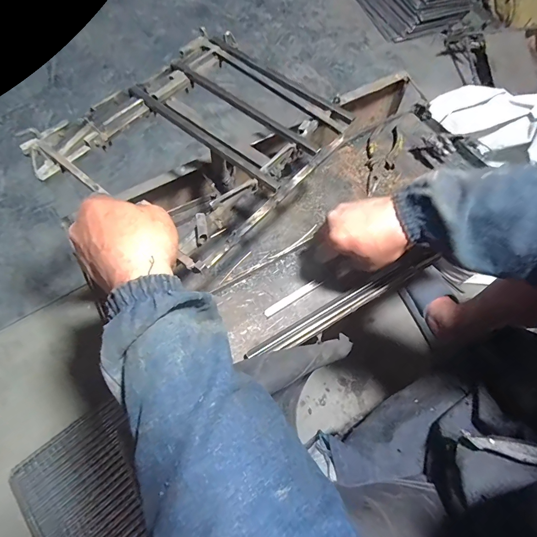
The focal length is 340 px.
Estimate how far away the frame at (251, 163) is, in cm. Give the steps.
Opposite edges: (20, 148), (352, 118)
Actual size ~ 40.0 cm
Size in the image = sqrt((352 - 20)**2 + (148 - 118)**2) = 333 px
Depth = focal length * actual size / size in the image = 340 * 40.0 / 333 = 40.8 cm
